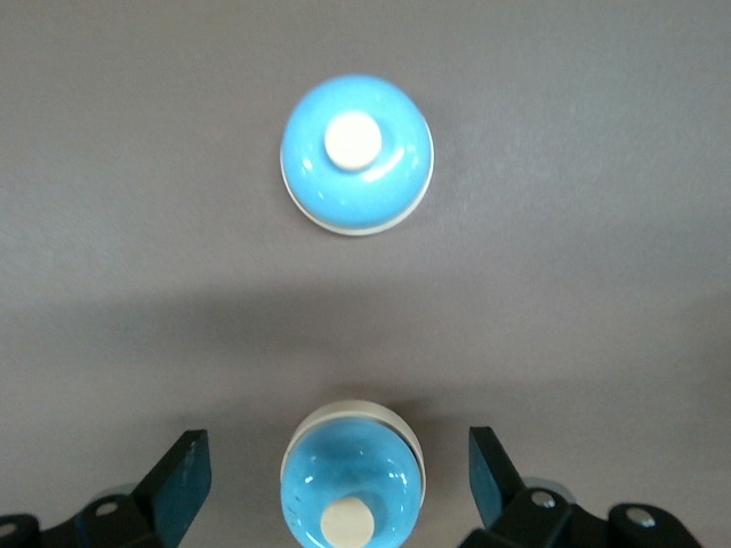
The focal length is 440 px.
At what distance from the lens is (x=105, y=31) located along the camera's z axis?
19.3 cm

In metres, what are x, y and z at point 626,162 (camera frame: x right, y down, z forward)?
(0.112, -0.049, 0.190)

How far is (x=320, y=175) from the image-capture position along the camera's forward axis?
0.159m

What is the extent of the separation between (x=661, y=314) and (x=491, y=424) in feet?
0.293

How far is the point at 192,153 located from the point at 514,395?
180 millimetres

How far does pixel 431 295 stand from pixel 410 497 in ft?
0.271

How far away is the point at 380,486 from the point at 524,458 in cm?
7.6

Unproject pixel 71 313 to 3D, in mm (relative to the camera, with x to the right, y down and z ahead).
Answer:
(-137, 17, 202)

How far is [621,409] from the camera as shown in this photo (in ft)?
0.646

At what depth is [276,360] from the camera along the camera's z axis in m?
0.201

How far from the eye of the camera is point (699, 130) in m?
0.188

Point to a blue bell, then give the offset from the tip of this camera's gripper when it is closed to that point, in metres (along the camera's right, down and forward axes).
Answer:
(352,480), offset (0.005, 0.016, -0.001)

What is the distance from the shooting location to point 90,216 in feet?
0.651

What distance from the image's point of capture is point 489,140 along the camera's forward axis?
19.1cm

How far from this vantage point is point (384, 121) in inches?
6.10
